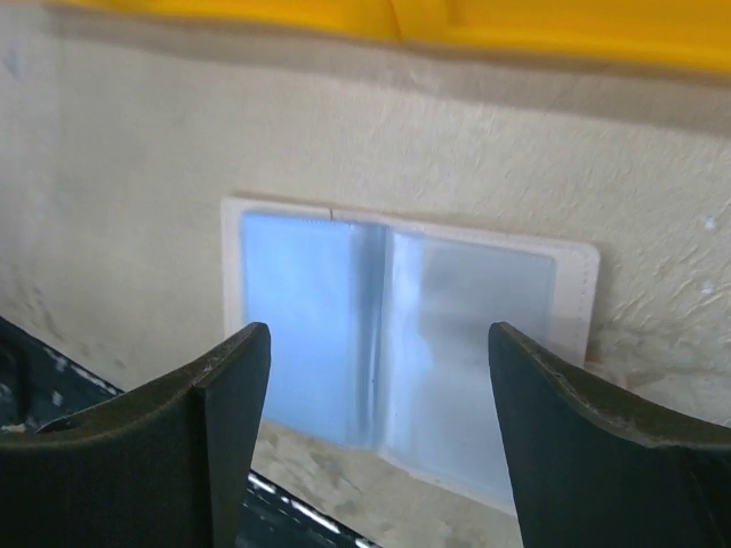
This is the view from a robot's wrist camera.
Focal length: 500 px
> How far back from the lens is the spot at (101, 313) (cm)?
30.3 cm, roughly.
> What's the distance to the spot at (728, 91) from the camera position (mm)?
Approximately 129 mm.
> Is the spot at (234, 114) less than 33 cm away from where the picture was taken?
yes
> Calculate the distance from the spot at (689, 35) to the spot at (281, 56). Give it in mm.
It comes to 146 mm.
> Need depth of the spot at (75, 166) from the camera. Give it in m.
The spot at (75, 166) sits about 0.284 m away.
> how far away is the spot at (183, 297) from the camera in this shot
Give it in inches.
Depth: 10.3 in.
